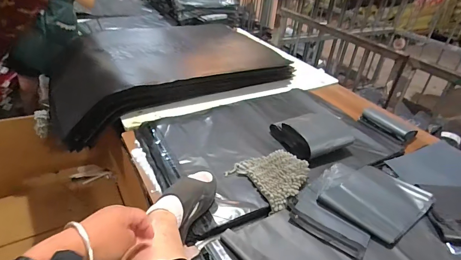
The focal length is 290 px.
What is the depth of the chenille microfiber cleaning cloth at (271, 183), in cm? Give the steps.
Endpoints: (235, 163), (286, 206)
True size ≈ 21.4 cm
Size in pixels = √((286 − 235)² + (206 − 163)²) = 67 px
Distance = focal length × true size ÷ size in pixels = 290 × 21.4 ÷ 67 = 92.6 cm
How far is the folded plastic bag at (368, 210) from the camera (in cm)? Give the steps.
Endpoints: (334, 179), (413, 226)
True size ≈ 28.3 cm
Size in pixels = √((413 − 334)² + (226 − 179)²) = 92 px
Distance = focal length × true size ÷ size in pixels = 290 × 28.3 ÷ 92 = 89.2 cm
